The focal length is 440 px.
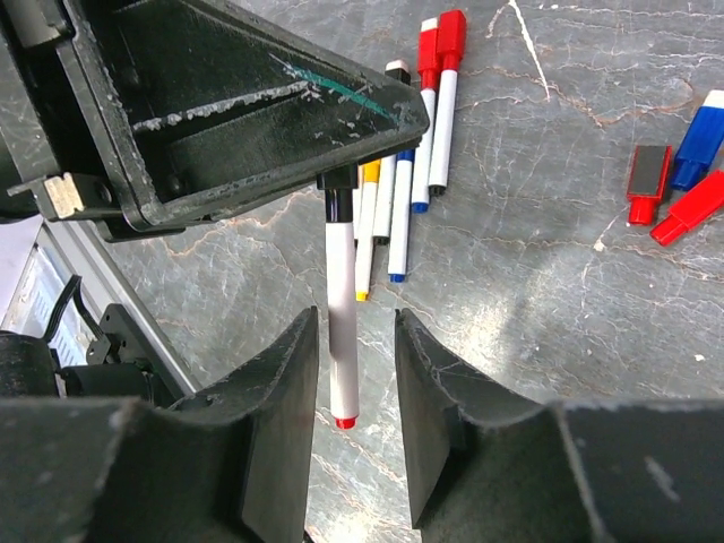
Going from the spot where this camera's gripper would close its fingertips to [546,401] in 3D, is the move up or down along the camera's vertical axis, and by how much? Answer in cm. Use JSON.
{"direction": "down", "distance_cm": 4.4}

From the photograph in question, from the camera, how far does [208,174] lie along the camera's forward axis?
0.12m

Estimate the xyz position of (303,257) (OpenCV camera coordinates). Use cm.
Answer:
(-4.0, -1.1, 30.3)

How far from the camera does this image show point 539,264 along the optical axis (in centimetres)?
21.8

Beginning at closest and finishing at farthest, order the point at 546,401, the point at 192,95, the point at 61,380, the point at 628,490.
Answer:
the point at 628,490
the point at 192,95
the point at 546,401
the point at 61,380

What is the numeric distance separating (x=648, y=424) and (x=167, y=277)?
40.3 cm

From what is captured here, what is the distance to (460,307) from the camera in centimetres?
23.8

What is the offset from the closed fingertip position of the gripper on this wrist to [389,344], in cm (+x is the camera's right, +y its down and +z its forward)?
(1.8, 2.5, 10.9)

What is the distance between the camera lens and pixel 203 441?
4.4 centimetres

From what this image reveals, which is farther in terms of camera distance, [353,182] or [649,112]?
[649,112]

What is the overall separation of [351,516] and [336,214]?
20.4 centimetres

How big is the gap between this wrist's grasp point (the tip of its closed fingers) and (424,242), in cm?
11.6

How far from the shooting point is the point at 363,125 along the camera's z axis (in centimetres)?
12.6

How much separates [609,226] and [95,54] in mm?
207

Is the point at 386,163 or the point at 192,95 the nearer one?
the point at 192,95

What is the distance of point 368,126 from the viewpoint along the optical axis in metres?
0.13

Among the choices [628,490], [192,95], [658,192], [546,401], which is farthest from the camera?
[546,401]

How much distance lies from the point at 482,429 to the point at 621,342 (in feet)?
0.61

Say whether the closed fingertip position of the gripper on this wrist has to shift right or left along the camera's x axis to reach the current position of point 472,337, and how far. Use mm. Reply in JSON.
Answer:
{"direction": "right", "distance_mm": 60}

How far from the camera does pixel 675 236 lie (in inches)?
7.18

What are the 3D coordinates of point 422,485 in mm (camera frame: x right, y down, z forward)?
(11, 40, 82)

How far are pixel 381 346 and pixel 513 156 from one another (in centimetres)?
12.8

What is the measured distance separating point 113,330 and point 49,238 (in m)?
0.21

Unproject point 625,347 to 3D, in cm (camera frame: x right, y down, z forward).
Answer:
(11.7, 3.3, 19.5)

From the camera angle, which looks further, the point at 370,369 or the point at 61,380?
the point at 61,380

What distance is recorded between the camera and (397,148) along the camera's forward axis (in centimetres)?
13.5

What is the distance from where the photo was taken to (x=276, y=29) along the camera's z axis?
0.395 feet
